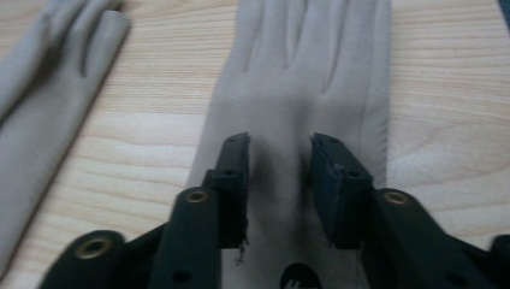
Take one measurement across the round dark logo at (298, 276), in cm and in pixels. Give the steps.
Actual span: about 1.1 cm
Edge pixels: (282, 276), (316, 276)
Span in the image = 316 - 282 = 34 px
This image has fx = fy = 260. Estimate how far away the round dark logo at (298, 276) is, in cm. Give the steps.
Depth = focal length * actual span / span in the image = 260 * 1.1 / 34 = 8.4 cm
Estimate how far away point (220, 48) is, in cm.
16.0
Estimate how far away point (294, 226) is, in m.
0.09
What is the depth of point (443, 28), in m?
0.14
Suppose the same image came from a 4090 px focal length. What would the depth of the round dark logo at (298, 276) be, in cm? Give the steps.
Depth = focal length * actual span / span in the image = 4090 * 1.1 / 34 = 132.3 cm
